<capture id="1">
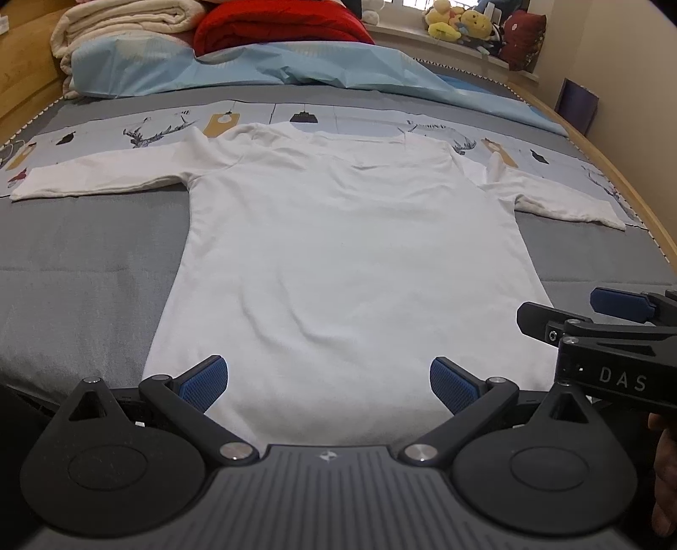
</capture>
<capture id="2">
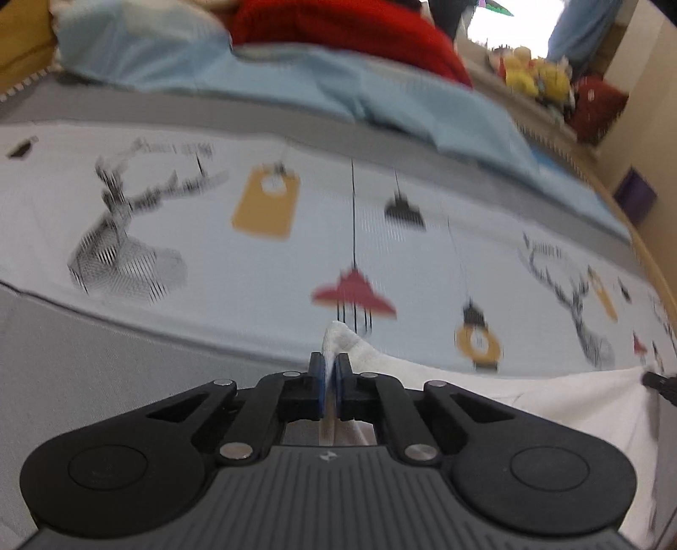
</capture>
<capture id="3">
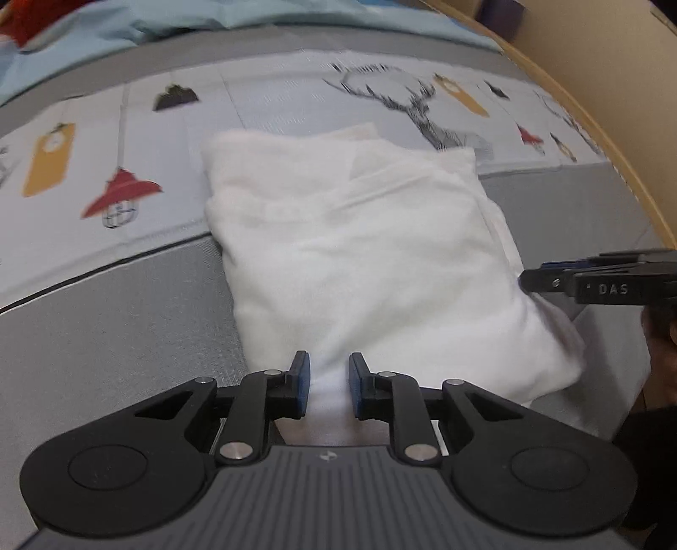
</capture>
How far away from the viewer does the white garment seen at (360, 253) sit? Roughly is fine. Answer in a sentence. It's roughly 20 centimetres from the lens.
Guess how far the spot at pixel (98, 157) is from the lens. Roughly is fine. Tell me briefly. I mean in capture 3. Estimated at 24 centimetres.
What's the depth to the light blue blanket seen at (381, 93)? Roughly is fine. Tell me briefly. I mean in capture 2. Depth: 52 centimetres.
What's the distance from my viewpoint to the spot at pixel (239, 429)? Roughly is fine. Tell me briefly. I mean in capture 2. Approximately 7 centimetres.
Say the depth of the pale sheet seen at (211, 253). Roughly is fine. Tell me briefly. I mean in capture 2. 27 centimetres.
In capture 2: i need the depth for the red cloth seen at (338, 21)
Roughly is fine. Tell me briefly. Depth: 46 centimetres.
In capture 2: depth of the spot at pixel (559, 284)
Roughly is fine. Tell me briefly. Close to 41 centimetres.
